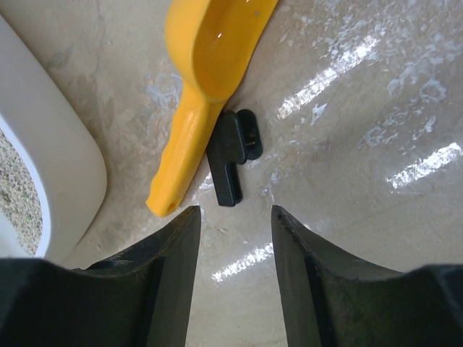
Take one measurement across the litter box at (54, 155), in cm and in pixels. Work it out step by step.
Actual size ~ 18.6 cm
Edges: (24, 45), (78, 240)
Size in the image = sqrt((78 - 24)**2 + (240 - 45)**2) = 202 px
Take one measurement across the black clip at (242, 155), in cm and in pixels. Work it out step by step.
Actual size ~ 4.0 cm
Edges: (209, 163), (262, 151)
Size in the image = sqrt((262 - 209)**2 + (163 - 151)**2) = 54 px
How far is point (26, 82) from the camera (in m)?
0.225
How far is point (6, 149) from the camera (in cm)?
31.0
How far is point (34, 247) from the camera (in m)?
0.350
